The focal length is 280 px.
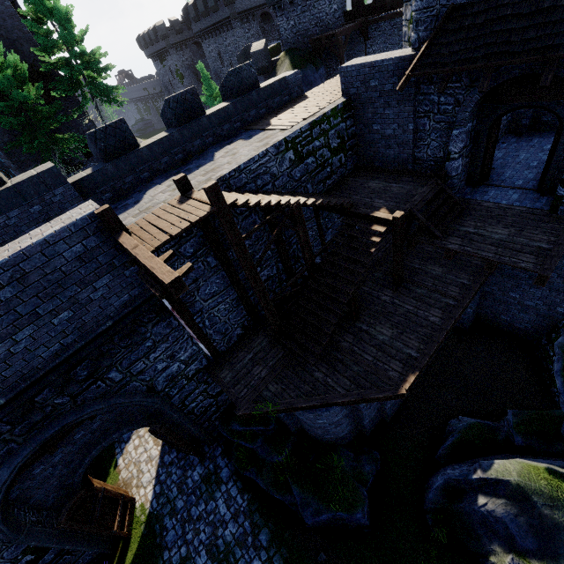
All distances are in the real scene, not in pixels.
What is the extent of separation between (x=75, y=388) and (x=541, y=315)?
16.6 m

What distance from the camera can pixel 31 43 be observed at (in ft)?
76.1

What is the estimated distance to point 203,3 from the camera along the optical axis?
36562 millimetres

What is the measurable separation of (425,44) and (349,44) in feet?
68.7

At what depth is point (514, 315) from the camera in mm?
12180

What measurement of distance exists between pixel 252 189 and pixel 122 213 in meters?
4.14

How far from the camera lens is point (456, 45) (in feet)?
25.4

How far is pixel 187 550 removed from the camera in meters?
10.3

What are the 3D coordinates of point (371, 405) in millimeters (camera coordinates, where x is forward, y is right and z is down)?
(10117, 3209, 4442)

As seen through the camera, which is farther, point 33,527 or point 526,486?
point 33,527

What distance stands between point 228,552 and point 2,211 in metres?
13.0

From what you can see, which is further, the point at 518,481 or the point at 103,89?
the point at 103,89

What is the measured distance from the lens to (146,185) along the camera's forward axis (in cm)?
1020

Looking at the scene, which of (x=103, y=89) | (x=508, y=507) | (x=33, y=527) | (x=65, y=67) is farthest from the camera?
(x=103, y=89)

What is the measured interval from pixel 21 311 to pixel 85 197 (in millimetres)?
4841

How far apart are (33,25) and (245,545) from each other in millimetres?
32007

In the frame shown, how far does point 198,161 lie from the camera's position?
1052cm

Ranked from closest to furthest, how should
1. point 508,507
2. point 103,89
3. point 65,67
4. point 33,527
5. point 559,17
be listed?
point 559,17 → point 508,507 → point 33,527 → point 65,67 → point 103,89

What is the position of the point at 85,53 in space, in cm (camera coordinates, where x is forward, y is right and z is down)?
(2075, -1443, -1683)

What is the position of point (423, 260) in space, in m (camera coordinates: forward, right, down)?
(12.02, 6.03, -0.92)

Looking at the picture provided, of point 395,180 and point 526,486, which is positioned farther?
point 395,180

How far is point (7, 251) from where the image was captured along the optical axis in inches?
234

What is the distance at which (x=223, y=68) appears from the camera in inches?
1682
